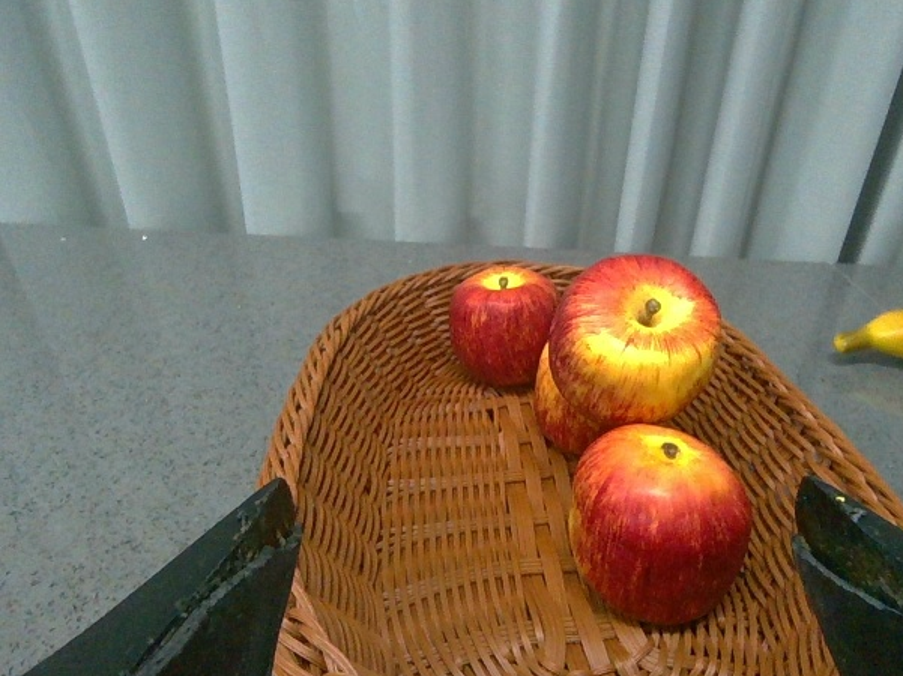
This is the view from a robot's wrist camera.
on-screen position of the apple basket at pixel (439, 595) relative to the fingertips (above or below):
Below
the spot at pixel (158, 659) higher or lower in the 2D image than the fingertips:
Lower
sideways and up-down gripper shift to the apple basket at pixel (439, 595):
Left: 0.025m, down: 0.136m
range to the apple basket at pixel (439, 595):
0.244m
